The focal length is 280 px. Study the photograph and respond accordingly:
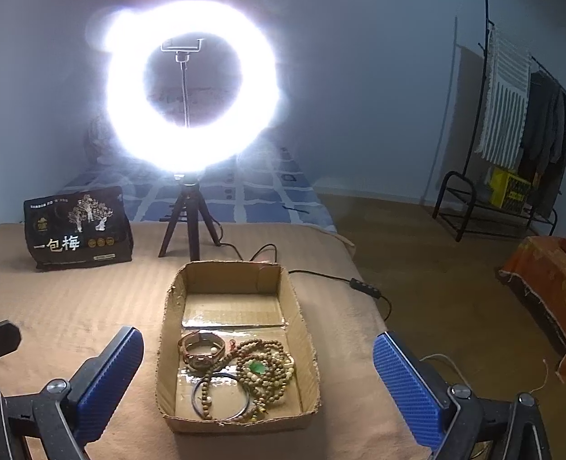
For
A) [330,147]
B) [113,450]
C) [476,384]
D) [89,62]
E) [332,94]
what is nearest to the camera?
[113,450]

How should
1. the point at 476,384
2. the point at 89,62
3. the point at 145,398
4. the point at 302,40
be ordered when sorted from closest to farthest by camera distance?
the point at 145,398 → the point at 476,384 → the point at 89,62 → the point at 302,40

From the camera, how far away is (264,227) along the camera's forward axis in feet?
2.257

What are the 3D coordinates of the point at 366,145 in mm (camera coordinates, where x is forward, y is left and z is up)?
(1794, -582, 578)

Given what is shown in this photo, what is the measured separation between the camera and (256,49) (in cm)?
33.6

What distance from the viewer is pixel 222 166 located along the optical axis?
1.146m

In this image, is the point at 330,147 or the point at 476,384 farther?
the point at 330,147

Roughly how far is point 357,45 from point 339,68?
21.3cm

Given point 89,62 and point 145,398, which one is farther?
point 89,62

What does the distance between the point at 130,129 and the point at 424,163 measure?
202.4 centimetres

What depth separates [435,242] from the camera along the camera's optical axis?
1.508m

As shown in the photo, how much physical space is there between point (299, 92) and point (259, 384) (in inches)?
65.09

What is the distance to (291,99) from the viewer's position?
1596 millimetres

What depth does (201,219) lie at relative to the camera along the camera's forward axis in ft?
2.317

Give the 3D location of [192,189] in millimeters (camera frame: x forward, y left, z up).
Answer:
(462, 156, 72)

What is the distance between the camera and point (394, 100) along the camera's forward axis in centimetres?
163.9

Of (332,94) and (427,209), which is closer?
(332,94)

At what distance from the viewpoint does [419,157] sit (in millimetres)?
1856

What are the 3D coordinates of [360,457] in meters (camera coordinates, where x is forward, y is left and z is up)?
(0.235, -0.099, -0.260)

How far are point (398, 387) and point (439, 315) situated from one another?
1094 millimetres

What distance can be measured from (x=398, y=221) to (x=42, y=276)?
1785 mm

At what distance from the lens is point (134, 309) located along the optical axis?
394mm

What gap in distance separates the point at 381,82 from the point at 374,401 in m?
1.826
